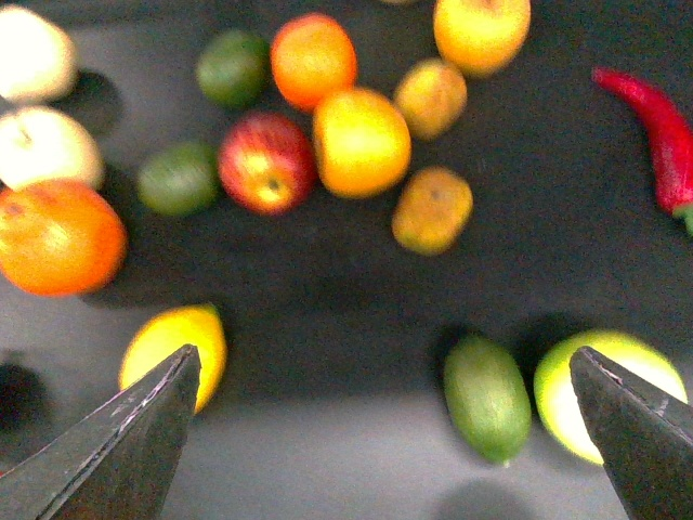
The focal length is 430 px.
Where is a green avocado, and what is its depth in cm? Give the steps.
Location: (487, 398)
Edge pixels: (466, 336), (507, 463)
Size in pixels = sqrt((507 - 466)**2 + (463 - 336)**2) = 133 px
True size ~ 7.8 cm
Distance from the camera = focal length * true size / size in pixels = 430 * 7.8 / 133 = 25.2 cm
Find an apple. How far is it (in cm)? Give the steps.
Location: (267, 163)
Edge pixels: (238, 123), (294, 206)
Size in pixels = sqrt((294 - 238)**2 + (206 - 123)**2) = 100 px
True size ~ 7.3 cm
Distance from the camera = focal length * true size / size in pixels = 430 * 7.3 / 100 = 31.4 cm
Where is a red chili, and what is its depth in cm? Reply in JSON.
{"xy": [659, 130], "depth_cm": 33.5}
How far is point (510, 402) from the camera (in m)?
0.252
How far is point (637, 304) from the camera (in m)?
0.302
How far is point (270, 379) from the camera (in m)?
0.316
